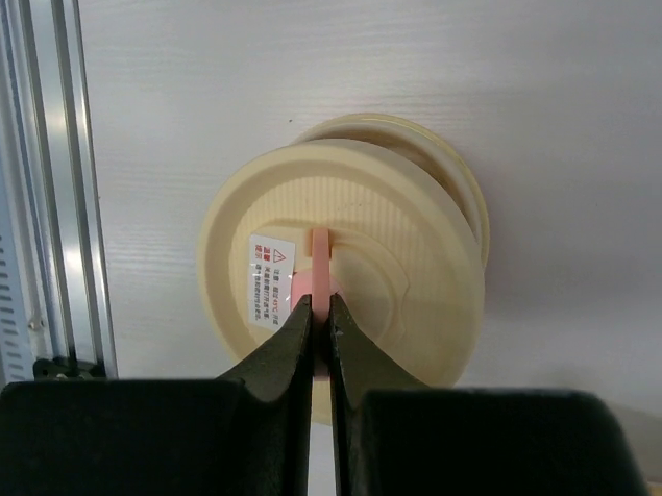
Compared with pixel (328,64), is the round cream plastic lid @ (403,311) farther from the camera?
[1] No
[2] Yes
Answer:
[1] No
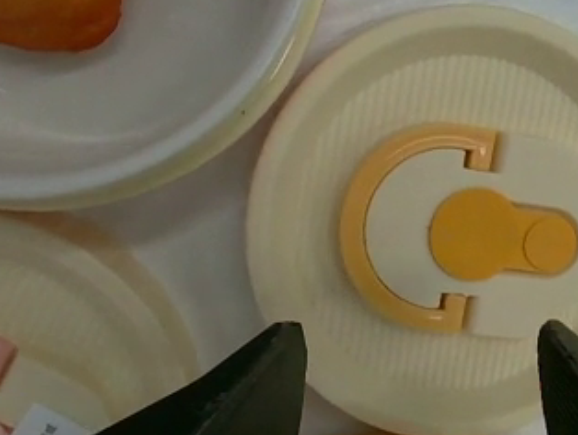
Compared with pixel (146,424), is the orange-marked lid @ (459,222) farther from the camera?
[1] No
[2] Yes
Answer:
[2] Yes
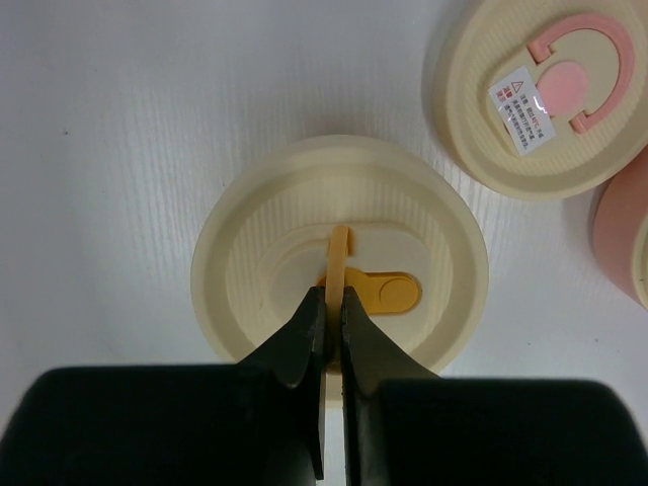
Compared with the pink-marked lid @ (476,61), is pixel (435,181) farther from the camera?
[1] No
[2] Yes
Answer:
[1] No
